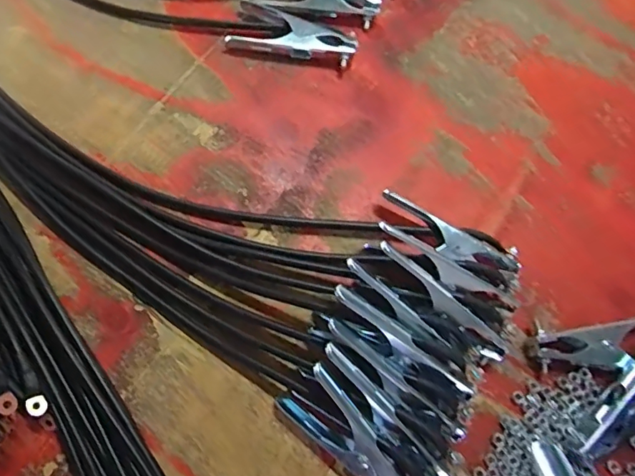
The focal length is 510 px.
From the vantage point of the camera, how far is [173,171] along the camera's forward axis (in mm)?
503

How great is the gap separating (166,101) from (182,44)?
7.7 cm

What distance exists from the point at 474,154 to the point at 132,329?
38.2 cm

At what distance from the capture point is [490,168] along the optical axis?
0.56 m

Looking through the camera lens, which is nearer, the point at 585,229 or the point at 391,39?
the point at 585,229

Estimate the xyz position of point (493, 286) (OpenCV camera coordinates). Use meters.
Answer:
(0.145, 0.043, 0.471)

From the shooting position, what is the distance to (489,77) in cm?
59.9

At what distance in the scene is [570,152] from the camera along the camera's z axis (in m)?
0.58

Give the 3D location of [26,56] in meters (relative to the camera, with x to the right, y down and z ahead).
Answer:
(-0.320, -0.200, 0.526)

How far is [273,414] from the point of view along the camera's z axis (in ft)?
1.43

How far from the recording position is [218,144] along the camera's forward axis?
0.52m

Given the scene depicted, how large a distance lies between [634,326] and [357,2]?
0.42 m

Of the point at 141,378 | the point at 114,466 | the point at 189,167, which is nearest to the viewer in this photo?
the point at 114,466

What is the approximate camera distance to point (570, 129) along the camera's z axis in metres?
0.59

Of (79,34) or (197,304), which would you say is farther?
(79,34)

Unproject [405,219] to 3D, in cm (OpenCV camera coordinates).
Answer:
(7.9, -1.7, 51.1)

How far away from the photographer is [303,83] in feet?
1.84

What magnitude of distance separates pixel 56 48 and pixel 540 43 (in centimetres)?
53.7

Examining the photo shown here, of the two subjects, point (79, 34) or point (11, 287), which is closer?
point (11, 287)

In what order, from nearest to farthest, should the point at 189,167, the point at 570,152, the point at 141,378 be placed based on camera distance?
the point at 141,378
the point at 189,167
the point at 570,152

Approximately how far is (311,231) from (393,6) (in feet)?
0.98

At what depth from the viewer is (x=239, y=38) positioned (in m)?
0.56

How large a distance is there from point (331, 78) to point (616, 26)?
0.34 m
